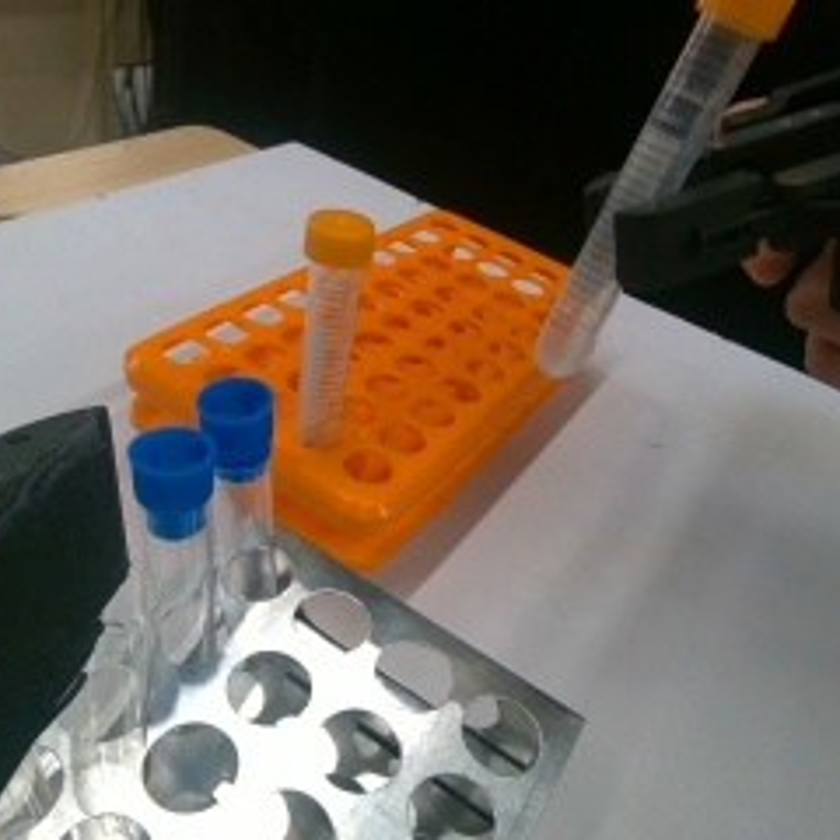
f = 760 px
the cap at 337,229 how wide
Give it in centimetres. -> ~2.0 centimeters
the orange rack vs the cap at 337,229, which is further away -> The orange rack
